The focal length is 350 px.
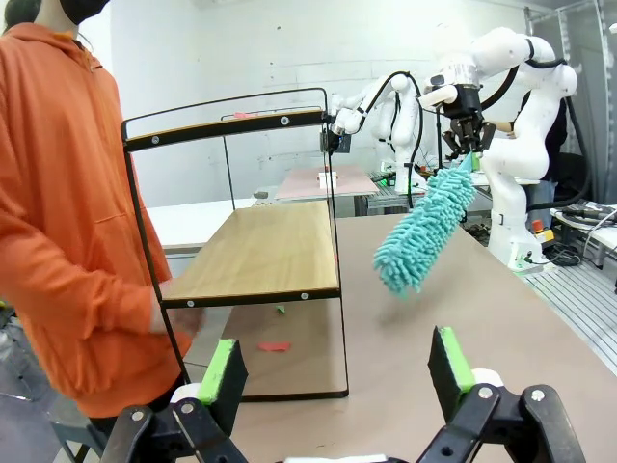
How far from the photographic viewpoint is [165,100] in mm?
2423

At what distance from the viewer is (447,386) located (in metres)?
0.106

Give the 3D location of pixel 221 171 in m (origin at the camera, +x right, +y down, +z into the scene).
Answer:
(-0.967, -0.725, 3.739)

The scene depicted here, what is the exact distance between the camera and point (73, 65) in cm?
40.8

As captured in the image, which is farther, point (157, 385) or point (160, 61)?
point (160, 61)

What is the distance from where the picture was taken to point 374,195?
202.1 centimetres

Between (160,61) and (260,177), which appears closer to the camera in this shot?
(160,61)

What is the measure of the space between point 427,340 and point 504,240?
0.620 meters

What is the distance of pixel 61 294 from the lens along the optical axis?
342 millimetres

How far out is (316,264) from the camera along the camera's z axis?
0.421 m

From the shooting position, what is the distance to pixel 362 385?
0.431 meters

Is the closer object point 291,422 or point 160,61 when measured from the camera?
point 291,422

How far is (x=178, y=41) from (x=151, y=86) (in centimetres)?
82.5

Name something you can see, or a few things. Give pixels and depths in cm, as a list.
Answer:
- red scrap [275, 344]: 53.9 cm

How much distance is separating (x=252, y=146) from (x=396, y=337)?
3372 mm

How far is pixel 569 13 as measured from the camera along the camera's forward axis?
2.426 metres

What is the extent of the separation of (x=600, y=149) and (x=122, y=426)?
429.2 cm

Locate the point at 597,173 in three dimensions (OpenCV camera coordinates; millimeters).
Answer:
(3089, -681, 2776)
